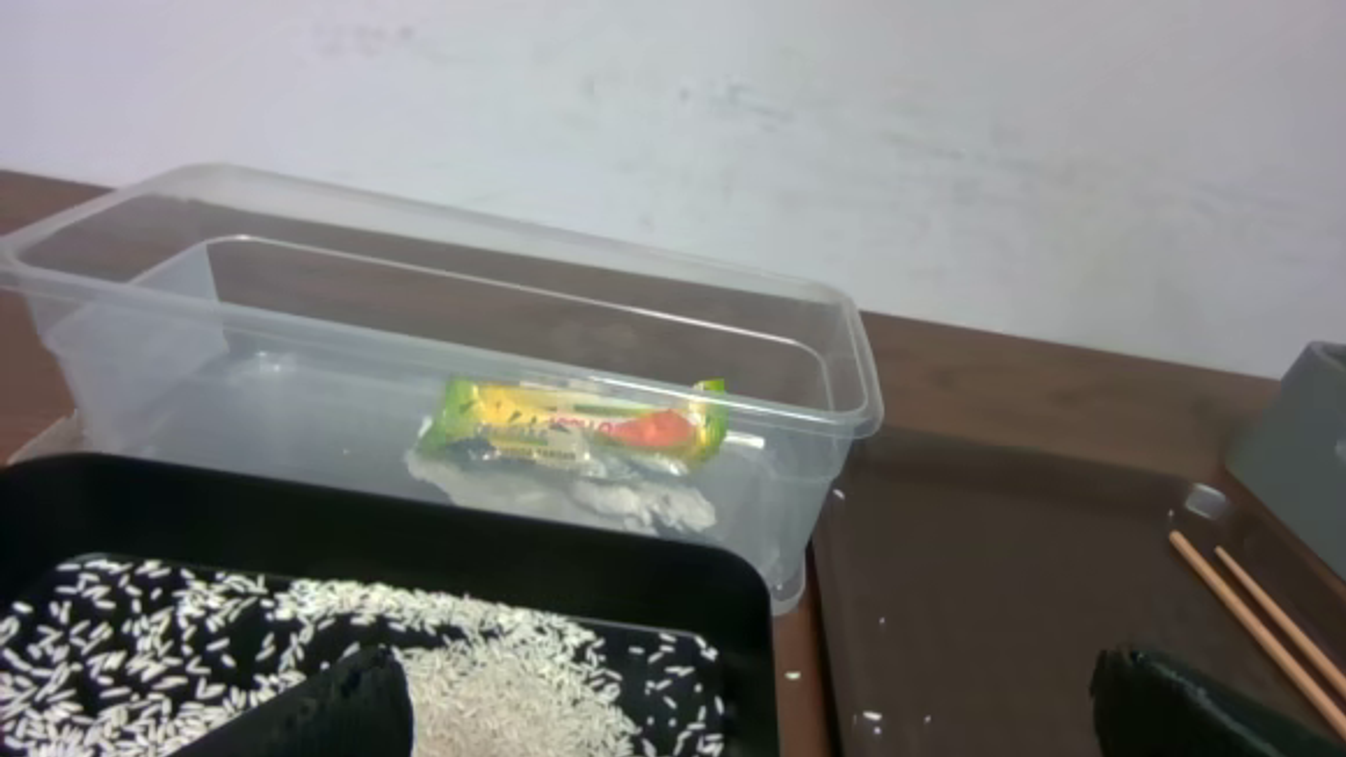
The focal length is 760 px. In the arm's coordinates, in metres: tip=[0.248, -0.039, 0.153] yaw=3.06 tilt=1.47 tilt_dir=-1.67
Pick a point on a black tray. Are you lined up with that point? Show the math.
Black tray: pixel (89, 502)
Going straight down, the gripper lands: below the image
Error right in the image ~ -0.211 m
Error up in the image ~ 0.148 m
Image right, in the arm's axes = (cos(yaw), sin(yaw)) = (cos(3.06), sin(3.06)) = (-0.997, 0.082)
Image up, in the arm's axes = (-sin(yaw), cos(yaw)) = (-0.082, -0.997)
Move = error right * image right + error up * image up = -0.211 * (-0.997, 0.082) + 0.148 * (-0.082, -0.997) = (0.198, -0.165) m
New position = tip + move = (0.248, -0.039) + (0.198, -0.165) = (0.446, -0.204) m
Distance to move = sqrt(0.198**2 + (-0.165)**2) = 0.258 m
Lined up (within 0.02 m)? 0.258 >= 0.02, so no
